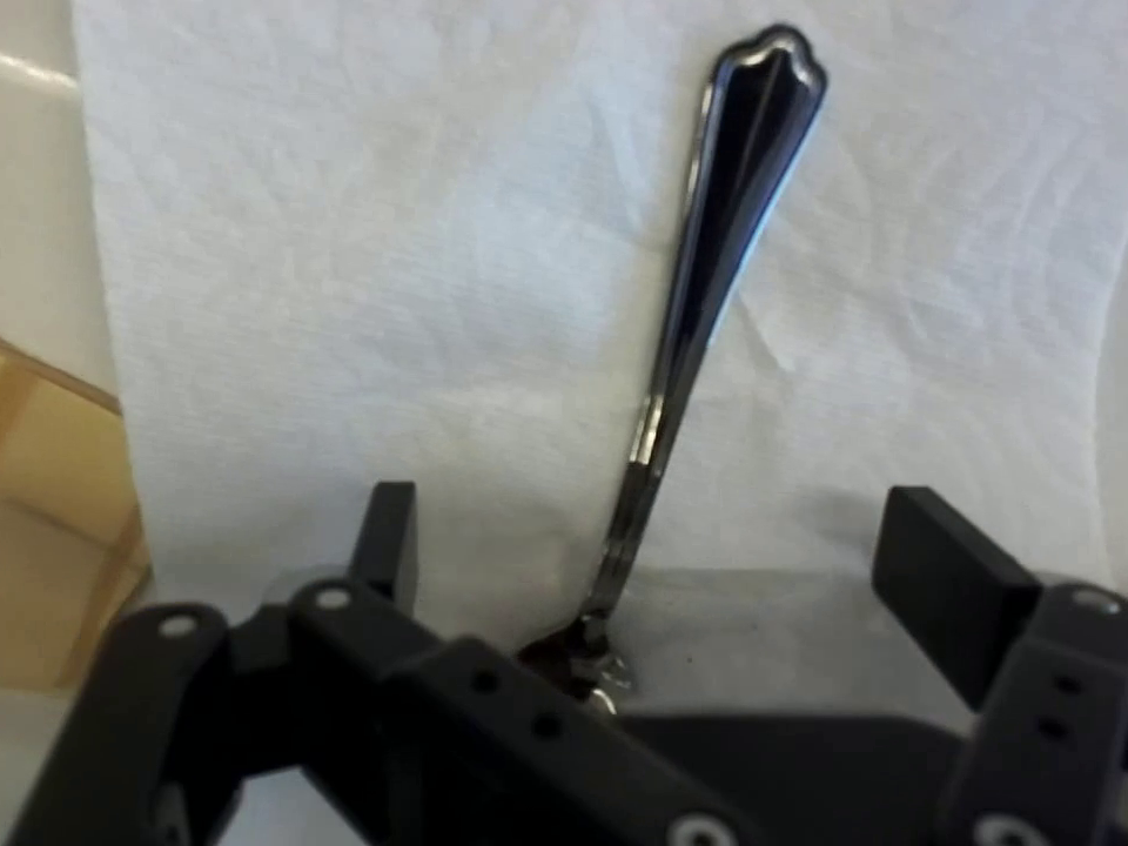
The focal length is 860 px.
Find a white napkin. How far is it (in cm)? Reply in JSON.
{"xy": [389, 168], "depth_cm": 15.0}
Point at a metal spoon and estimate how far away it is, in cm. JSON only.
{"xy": [765, 89], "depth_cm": 14.3}
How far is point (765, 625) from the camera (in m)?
0.18
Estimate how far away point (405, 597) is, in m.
0.14
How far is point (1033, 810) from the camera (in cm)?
7.1
